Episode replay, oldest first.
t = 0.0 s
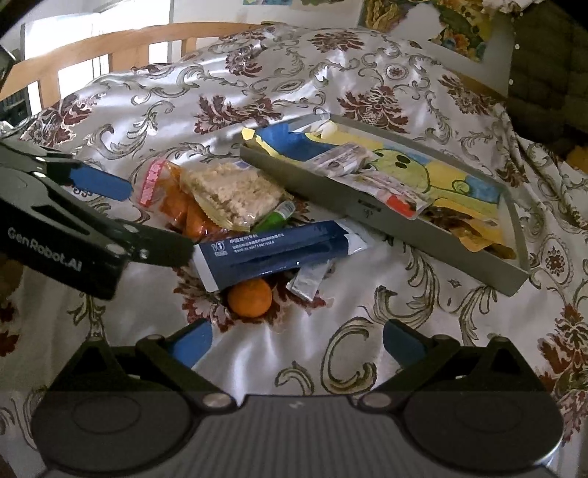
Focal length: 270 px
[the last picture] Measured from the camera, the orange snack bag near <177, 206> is 230 millimeters away.
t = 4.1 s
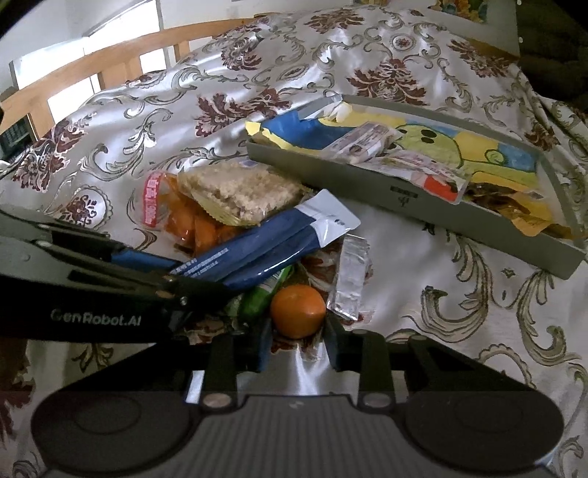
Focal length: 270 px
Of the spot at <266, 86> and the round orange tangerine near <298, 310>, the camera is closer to the round orange tangerine near <298, 310>.
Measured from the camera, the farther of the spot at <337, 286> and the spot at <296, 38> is the spot at <296, 38>.
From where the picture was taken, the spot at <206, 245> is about 193 millimeters away.
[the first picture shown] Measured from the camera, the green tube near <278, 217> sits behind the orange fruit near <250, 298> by 64 millimeters.
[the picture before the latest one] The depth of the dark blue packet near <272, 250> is 220 millimeters.
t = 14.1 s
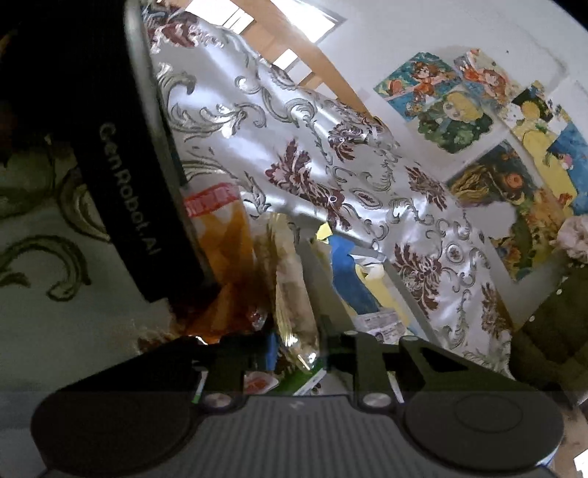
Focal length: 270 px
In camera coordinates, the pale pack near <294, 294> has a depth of 124 millimeters.
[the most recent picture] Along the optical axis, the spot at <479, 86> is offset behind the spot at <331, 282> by 617 millimeters.
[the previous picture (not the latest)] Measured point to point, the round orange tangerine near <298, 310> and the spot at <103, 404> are 108 millimeters apart.
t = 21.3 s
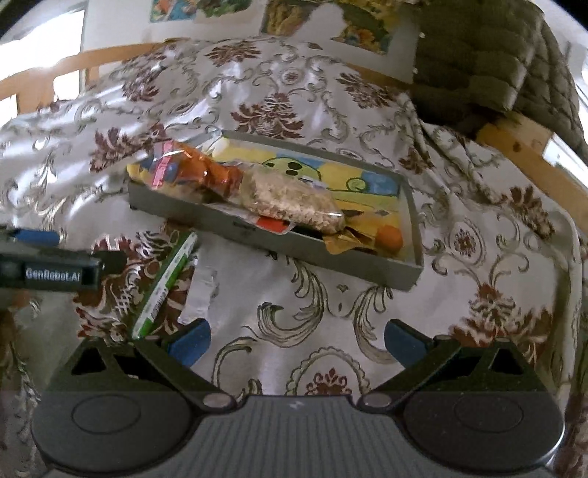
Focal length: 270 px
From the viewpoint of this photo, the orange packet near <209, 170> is 277 millimeters away.
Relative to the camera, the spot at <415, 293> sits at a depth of 273 millimeters.
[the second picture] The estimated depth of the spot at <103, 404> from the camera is 45 millimeters.
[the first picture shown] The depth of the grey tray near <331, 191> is 272 millimeters.
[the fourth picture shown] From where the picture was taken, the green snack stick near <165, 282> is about 231 millimeters away.
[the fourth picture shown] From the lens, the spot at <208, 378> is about 186 millimeters away.
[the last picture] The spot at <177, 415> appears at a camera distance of 47 millimeters.
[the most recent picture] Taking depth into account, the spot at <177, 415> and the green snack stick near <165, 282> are 207 millimeters apart.
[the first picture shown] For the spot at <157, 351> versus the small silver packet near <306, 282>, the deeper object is the small silver packet near <306, 282>.
